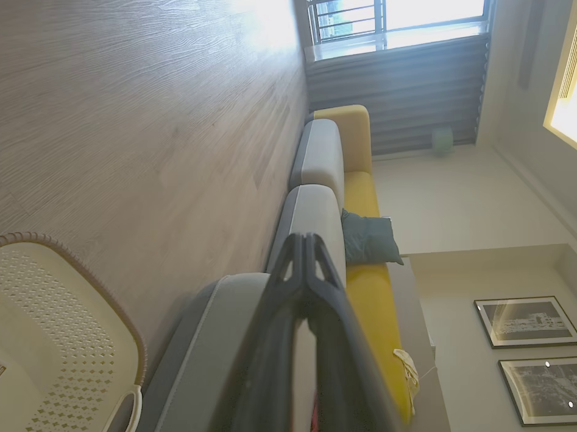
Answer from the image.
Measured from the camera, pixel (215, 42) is 1139 millimetres away.
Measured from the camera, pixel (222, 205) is 1104 millimetres away.
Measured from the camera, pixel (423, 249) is 2467 millimetres away.
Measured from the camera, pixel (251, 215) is 1355 millimetres away.
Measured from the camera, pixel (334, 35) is 3195 millimetres away.
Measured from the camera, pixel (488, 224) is 2542 millimetres away.
